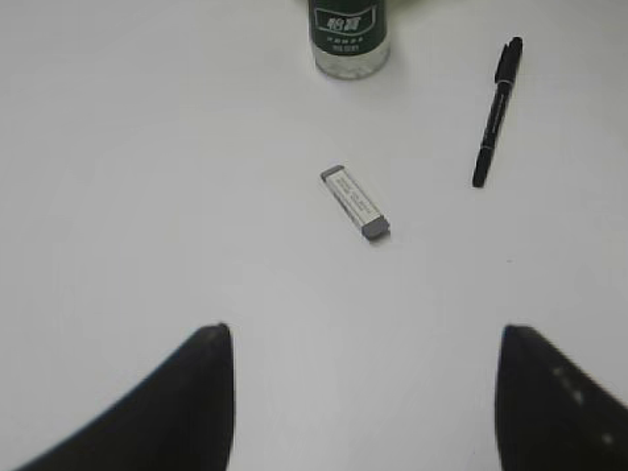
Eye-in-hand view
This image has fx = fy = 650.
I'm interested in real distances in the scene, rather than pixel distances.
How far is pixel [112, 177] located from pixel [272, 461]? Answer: 22.3 cm.
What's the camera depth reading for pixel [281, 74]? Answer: 49.0 cm.
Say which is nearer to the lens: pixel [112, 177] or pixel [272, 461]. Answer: Pixel [272, 461].
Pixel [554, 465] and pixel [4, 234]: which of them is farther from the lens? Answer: Pixel [4, 234].
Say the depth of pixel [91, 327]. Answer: 38.8 cm.
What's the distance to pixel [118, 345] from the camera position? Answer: 38.0 cm.
